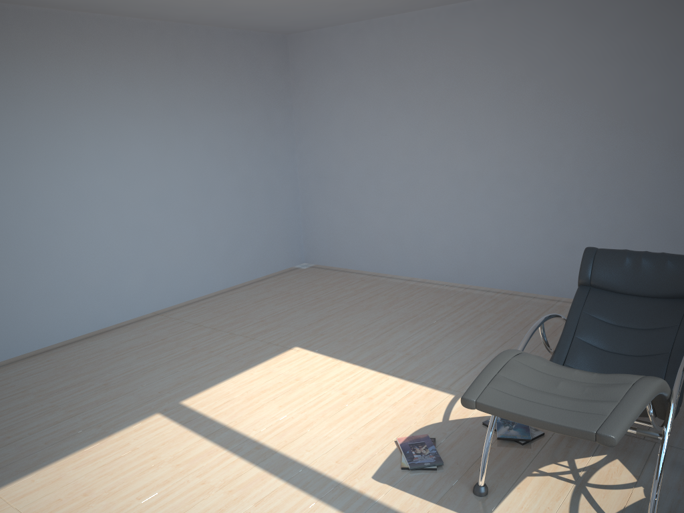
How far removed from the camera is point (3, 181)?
4.89 m

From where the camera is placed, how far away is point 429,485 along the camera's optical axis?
3056 millimetres

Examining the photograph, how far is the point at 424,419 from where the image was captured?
3729mm

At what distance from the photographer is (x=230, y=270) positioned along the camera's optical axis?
6.92 m

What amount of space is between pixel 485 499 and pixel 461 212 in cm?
385

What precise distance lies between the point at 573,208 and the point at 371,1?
2.72 meters

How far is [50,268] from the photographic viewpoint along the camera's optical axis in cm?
527

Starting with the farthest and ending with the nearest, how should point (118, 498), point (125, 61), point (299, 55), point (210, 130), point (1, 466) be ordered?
point (299, 55), point (210, 130), point (125, 61), point (1, 466), point (118, 498)

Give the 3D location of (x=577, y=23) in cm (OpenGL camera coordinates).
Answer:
(209, 207, -525)

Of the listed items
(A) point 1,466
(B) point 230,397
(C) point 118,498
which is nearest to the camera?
(C) point 118,498

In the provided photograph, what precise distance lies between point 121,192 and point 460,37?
12.1 feet

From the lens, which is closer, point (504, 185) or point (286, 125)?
point (504, 185)

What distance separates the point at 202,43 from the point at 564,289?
14.9ft

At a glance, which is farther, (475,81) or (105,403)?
(475,81)

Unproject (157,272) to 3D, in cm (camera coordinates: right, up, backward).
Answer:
(-191, -17, -615)

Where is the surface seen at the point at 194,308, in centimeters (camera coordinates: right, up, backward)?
(-158, -56, -632)

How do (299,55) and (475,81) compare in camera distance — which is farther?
(299,55)

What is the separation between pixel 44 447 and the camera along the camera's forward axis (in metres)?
3.65

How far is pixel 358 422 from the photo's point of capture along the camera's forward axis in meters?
3.74

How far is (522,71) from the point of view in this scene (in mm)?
5635

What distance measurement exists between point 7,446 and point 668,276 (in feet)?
13.7

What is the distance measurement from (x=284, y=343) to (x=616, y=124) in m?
3.50

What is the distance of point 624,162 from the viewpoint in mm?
5248
